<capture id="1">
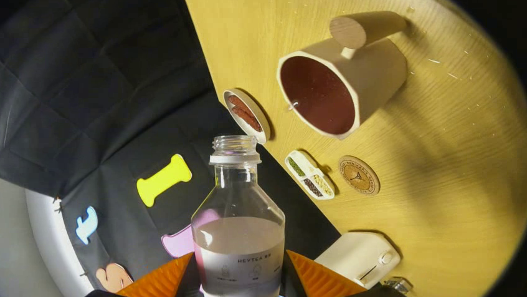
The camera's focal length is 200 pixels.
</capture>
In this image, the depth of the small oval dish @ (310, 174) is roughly 48.1 centimetres.
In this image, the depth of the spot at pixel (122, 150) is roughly 94.7 centimetres.
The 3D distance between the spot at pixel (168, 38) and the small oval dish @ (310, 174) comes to 88.9 centimetres.
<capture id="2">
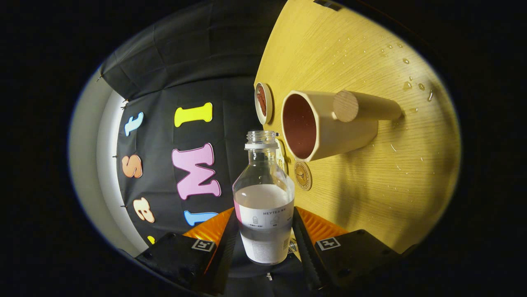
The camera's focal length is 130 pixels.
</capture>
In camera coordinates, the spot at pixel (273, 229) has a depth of 10.4 centimetres.
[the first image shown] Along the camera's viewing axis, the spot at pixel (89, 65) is 56.0 centimetres out.
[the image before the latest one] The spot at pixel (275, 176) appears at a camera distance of 78.1 centimetres.
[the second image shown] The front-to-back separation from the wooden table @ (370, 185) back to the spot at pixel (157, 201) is 49.0 centimetres.
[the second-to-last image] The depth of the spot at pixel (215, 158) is 11.5 centimetres.
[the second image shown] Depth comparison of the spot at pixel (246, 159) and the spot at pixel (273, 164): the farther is the spot at pixel (246, 159).
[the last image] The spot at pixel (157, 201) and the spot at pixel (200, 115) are 73.1 centimetres apart.
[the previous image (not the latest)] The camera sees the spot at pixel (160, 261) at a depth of 66.1 centimetres.
